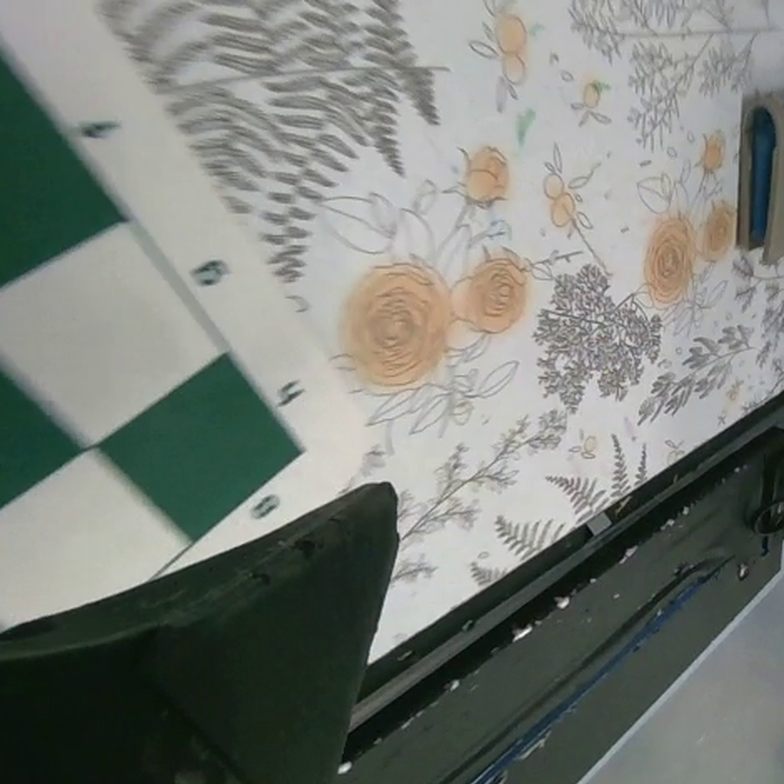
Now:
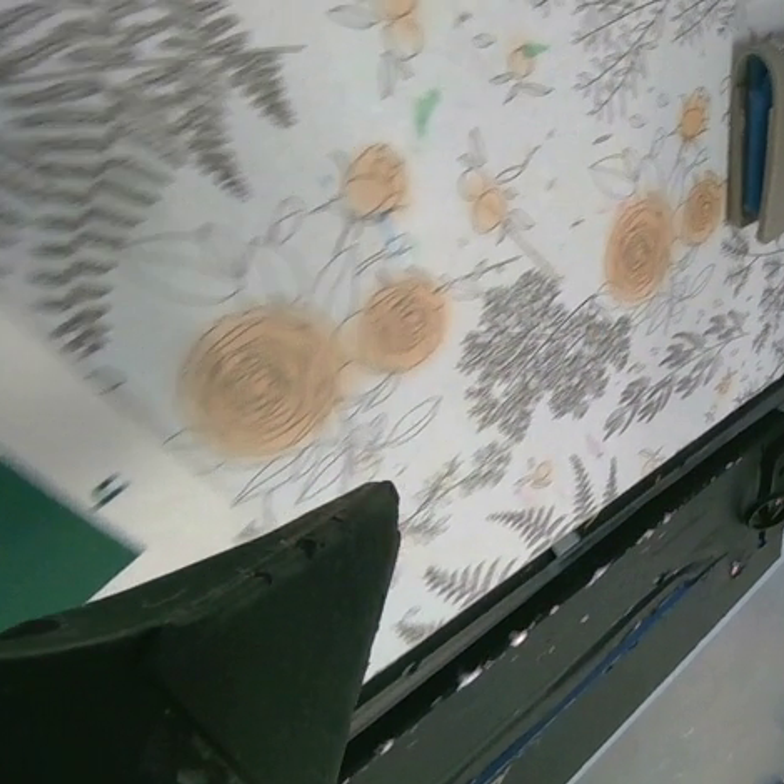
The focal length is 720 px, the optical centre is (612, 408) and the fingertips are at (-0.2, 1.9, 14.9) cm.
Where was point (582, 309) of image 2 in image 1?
[626, 303]
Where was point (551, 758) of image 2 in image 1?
[585, 730]
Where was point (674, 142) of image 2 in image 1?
[698, 173]
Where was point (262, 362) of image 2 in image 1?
[399, 308]
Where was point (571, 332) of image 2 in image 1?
[616, 322]
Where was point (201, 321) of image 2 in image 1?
[363, 267]
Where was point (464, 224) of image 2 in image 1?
[545, 218]
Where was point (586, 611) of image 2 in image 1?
[618, 588]
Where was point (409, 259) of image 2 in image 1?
[505, 240]
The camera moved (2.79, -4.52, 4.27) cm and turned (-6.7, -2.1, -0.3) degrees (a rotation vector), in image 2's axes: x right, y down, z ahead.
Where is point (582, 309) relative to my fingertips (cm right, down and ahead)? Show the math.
Same point in image 1: (626, 303)
Lens distortion: small
Corrected for the turn = (626, 303) rotated by (6.7, 2.1, 0.3) degrees = (654, 215)
Disparity in y = 215 - 309 = -94 px
Pixels from centre = 215 - 408 = -193 px
Depth = (focal length · move down - pixels from centre · move ahead) / disparity = (720 · (-4.52) - (-193) · 4.27) / (-94) = (-3254.4 - (-824.11)) / (-94) = -2430.29 / (-94) = 25.9 cm
Right of the camera = (x - centre x) · depth / focal length = (582 - 612) · 25.9 / 720 = -1.1 cm
Down from the camera = (y - centre y) · depth / focal length = (309 - 408) · 25.9 / 720 = -3.6 cm
Offset = (right, down, depth) - fingertips = (-1.1, -3.6, 25.9) - (-0.2, 1.9, 14.9) = (-0.9, -5.5, 11.0) cm
Would closing now pinch that exact spot? no
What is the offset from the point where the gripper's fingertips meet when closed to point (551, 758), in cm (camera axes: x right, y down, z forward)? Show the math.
Same point in image 1: (585, 730)
Lens distortion: small
Corrected for the turn = (585, 730) rotated by (6.7, 2.1, 0.3) degrees = (611, 633)
Disparity in y = 633 - 758 = -125 px
Pixels from centre = 633 - 408 = 225 px
Depth = (focal length · move down - pixels from centre · move ahead) / disparity = (720 · (-4.52) - 225 · 4.27) / (-125) = (-3254.4 - 960.75) / (-125) = -4215.15 / (-125) = 33.7 cm
Right of the camera = (x - centre x) · depth / focal length = (551 - 612) · 33.7 / 720 = -2.9 cm
Down from the camera = (y - centre y) · depth / focal length = (758 - 408) · 33.7 / 720 = 16.4 cm
Offset = (right, down, depth) - fingertips = (-2.9, 16.4, 33.7) - (-0.2, 1.9, 14.9) = (-2.7, 14.5, 18.8) cm
Would closing now pinch that exact spot? no
